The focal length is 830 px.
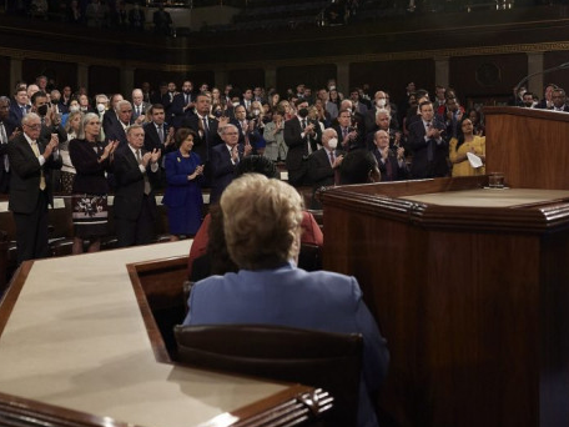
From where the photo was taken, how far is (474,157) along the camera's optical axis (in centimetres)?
735

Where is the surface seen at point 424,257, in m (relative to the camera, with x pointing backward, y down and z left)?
(-2.17, 0.11, -0.35)

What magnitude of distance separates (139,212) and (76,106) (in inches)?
139

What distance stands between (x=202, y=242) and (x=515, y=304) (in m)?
1.12

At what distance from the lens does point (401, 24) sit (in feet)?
48.2

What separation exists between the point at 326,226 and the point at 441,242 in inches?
23.0

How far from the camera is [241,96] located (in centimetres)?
1516

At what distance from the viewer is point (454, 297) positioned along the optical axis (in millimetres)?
2106

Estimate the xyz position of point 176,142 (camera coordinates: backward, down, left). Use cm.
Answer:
(-685, -59, 91)

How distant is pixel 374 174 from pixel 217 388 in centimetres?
317

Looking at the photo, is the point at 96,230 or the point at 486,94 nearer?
the point at 96,230

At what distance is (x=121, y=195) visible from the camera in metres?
6.29

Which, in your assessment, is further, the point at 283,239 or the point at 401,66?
the point at 401,66

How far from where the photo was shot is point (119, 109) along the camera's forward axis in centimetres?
695

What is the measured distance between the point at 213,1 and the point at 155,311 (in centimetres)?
1609

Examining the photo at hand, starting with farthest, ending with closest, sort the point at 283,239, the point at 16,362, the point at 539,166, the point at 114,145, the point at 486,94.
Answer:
the point at 486,94 → the point at 114,145 → the point at 539,166 → the point at 283,239 → the point at 16,362

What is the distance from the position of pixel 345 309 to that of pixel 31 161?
4576 millimetres

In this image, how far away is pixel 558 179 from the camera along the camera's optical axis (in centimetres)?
403

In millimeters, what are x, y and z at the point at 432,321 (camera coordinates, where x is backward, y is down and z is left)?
(-2149, 265, -365)

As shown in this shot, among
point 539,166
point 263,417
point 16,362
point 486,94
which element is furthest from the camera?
point 486,94

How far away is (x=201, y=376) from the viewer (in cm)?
145

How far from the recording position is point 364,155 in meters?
4.50

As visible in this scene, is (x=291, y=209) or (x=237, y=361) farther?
(x=291, y=209)
